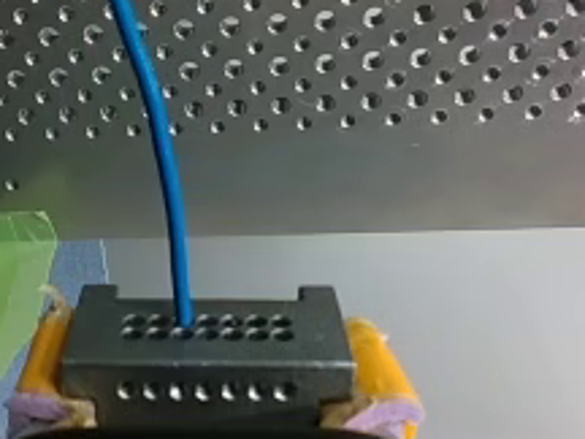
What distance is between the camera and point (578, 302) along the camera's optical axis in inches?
22.69

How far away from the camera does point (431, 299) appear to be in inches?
22.78

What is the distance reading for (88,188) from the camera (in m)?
0.405

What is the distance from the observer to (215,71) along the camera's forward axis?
1.192 feet

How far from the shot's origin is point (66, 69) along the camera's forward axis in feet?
1.184

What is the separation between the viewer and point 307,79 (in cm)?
36.7

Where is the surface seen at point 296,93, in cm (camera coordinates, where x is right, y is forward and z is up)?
(0.2, 37.1, 5.7)

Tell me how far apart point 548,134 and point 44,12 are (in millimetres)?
232

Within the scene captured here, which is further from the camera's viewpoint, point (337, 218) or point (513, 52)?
point (337, 218)

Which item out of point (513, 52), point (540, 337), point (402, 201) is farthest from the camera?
point (540, 337)

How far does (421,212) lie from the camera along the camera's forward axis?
1.367 feet

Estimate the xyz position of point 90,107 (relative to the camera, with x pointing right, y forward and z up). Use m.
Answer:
(-0.094, 0.373, 0.053)

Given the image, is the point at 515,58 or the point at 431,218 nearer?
the point at 515,58

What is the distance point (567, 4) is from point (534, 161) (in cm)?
7.9

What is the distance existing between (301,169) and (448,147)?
0.068 meters

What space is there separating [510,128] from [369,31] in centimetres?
8.3

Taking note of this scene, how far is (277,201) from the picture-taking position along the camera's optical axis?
0.411m

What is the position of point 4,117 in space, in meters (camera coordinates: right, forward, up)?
(-0.137, 0.376, 0.049)

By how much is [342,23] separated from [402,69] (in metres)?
0.035

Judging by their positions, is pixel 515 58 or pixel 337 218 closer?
pixel 515 58

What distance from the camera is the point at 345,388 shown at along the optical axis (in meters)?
0.119

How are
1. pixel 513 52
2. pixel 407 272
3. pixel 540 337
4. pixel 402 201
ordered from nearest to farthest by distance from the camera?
pixel 513 52 < pixel 402 201 < pixel 407 272 < pixel 540 337

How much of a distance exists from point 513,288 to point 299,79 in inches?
10.54
